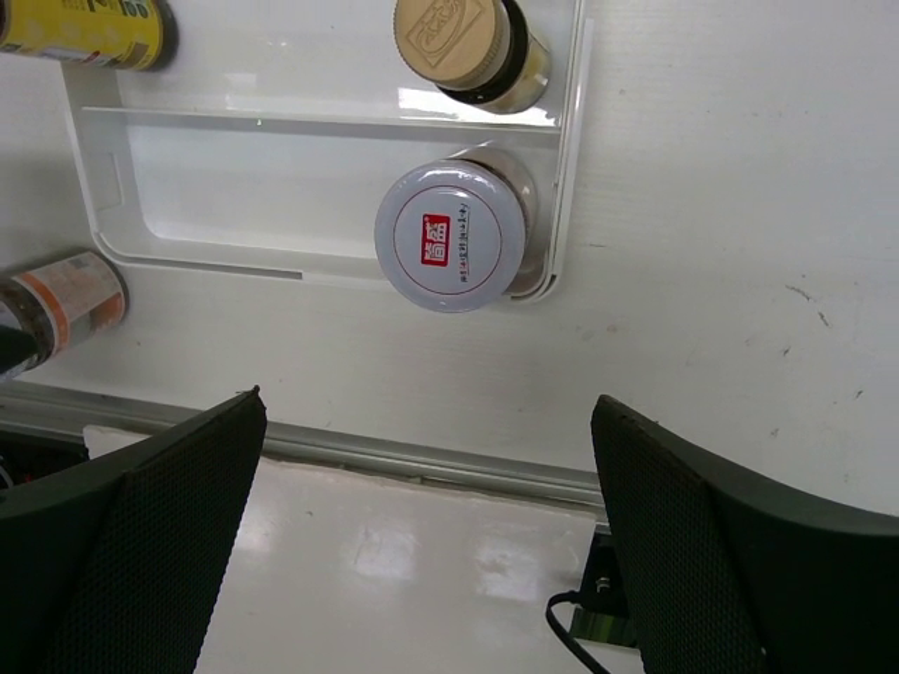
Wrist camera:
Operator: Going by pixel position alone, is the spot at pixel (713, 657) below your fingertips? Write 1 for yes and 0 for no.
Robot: 1.
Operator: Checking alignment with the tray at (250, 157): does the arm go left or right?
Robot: Confirmed: left.
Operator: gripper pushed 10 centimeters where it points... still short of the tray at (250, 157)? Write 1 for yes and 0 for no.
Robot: 1
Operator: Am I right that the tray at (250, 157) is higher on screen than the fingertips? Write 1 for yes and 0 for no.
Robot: 1.
